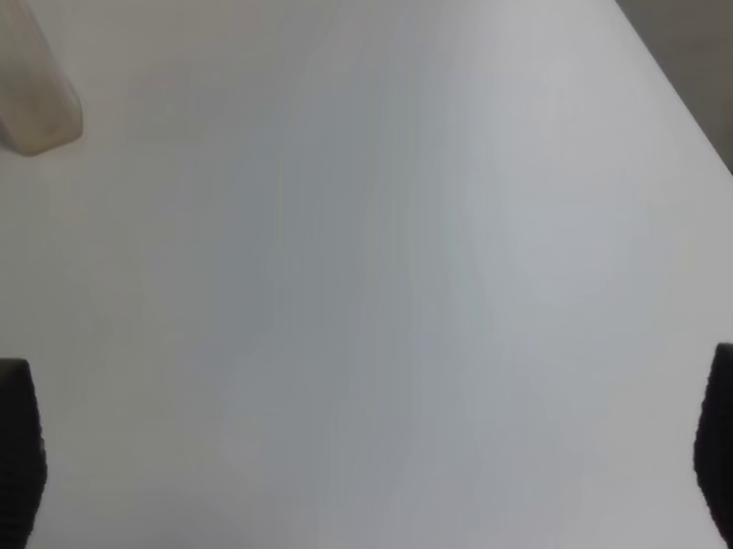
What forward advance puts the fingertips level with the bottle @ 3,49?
33.9 centimetres.

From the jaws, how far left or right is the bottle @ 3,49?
Left 18.3 centimetres.

